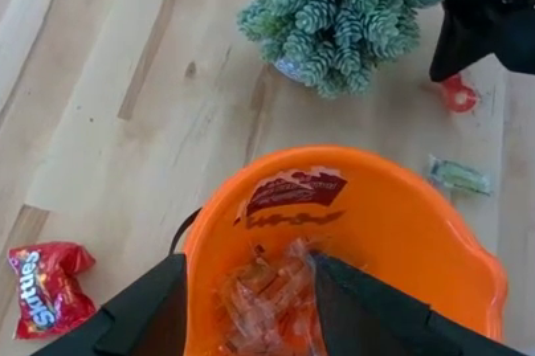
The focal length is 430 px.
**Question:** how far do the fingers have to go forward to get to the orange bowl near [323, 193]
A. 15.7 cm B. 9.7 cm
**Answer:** A.

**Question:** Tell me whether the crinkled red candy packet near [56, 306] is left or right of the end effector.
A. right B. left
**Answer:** B.

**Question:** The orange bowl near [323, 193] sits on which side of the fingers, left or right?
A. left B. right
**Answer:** B.

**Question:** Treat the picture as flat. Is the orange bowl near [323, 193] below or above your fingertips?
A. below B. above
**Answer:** B.

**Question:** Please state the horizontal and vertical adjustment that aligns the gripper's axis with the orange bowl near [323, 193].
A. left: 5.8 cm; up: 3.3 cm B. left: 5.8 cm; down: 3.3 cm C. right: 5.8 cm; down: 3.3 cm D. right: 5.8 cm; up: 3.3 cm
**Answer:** C.

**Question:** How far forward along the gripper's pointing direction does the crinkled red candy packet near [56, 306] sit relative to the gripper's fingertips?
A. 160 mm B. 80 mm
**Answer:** A.

